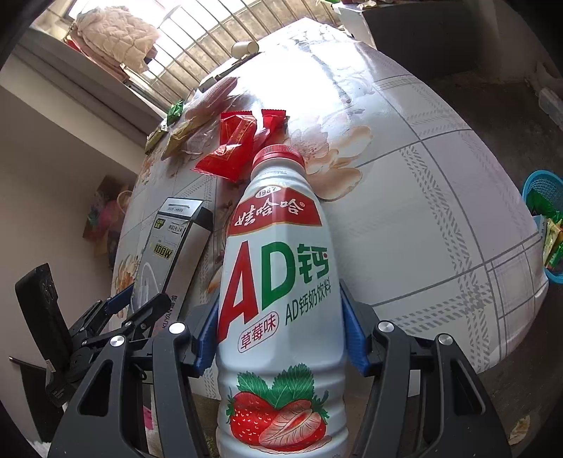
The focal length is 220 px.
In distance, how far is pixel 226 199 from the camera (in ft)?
0.709

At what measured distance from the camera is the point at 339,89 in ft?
0.622

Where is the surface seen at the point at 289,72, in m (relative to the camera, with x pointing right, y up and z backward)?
(0.014, 0.242, -0.262)

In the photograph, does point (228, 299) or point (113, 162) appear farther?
point (113, 162)

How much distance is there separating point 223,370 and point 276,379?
2.4cm

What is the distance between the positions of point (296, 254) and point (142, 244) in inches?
12.25

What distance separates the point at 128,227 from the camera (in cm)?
36.9

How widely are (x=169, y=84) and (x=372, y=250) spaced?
2538 mm

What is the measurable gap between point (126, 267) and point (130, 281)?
0.041 metres

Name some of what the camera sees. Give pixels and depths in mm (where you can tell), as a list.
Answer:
- blue basket (544, 226)
- white strawberry drink bottle (278, 282): 86 mm

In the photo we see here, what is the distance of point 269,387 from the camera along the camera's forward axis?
67mm

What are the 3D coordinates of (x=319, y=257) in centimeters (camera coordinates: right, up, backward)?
(1.8, -1.1, -9.8)

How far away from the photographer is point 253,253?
0.095m

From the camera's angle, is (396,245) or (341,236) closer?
(396,245)

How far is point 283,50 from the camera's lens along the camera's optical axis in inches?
12.61

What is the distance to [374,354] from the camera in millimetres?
66

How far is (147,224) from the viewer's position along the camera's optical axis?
0.315m

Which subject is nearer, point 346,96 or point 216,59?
point 346,96
